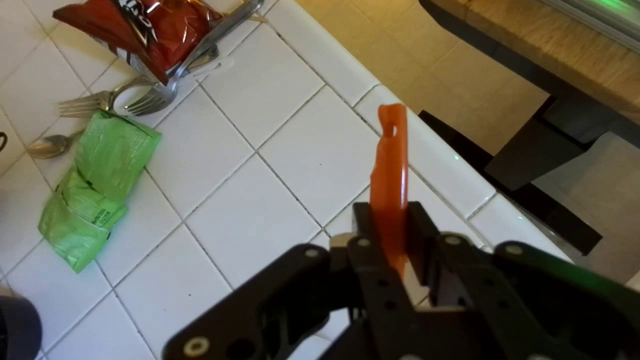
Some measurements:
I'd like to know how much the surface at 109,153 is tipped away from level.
17 deg

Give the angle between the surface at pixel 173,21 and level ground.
23 deg

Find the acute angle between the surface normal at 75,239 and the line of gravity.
14 deg

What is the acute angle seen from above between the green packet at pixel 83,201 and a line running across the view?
36 deg

